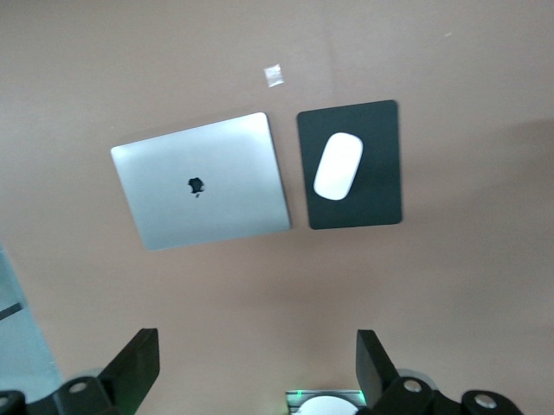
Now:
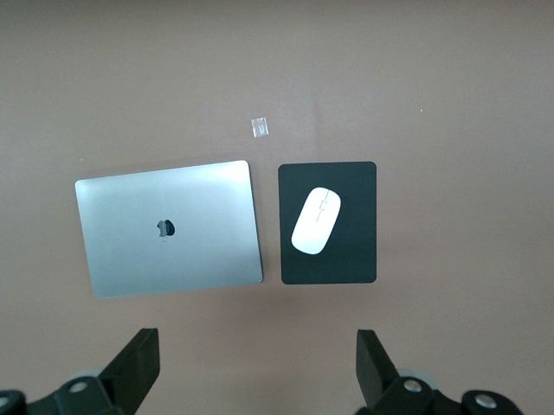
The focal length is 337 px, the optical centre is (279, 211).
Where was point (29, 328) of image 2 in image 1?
[99, 277]
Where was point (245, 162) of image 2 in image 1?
[263, 114]
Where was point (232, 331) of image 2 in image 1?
[267, 274]
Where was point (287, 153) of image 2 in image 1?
[304, 100]
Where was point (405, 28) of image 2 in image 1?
out of view
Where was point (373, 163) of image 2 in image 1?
[394, 101]
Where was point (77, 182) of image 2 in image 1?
[112, 149]
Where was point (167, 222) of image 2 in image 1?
[196, 180]
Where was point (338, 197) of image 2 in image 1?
[359, 140]
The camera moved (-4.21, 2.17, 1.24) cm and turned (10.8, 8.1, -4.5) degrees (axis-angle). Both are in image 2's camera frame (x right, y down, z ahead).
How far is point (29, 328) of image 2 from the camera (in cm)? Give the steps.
In image 1: (99, 277)
Lens distortion: small
With the camera's turn undone = (99, 277) rotated by (-10.8, -8.1, 4.5) degrees = (11, 337)
Shift in x = 11 − 29 = -18 px
Pixels from centre = 11 − 279 = -268 px
Depth = (focal length × move right − pixels from centre × move ahead) ÷ shift = (337 × (-4.21) − (-268) × 1.24) ÷ (-18) = (-1418.77 − (-332.32)) ÷ (-18) = -1086.45 ÷ (-18) = 60.4 cm
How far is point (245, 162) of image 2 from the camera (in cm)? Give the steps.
In image 1: (263, 114)
Lens distortion: small
With the camera's turn undone = (263, 114) rotated by (-10.8, -8.1, 4.5) degrees = (221, 176)
Shift in x = 221 − 245 = -24 px
Pixels from centre = 221 − 279 = -58 px
Depth = (focal length × move right − pixels from centre × move ahead) ÷ shift = (337 × (-4.21) − (-58) × 1.24) ÷ (-24) = (-1418.77 − (-71.92)) ÷ (-24) = -1346.85 ÷ (-24) = 56.1 cm
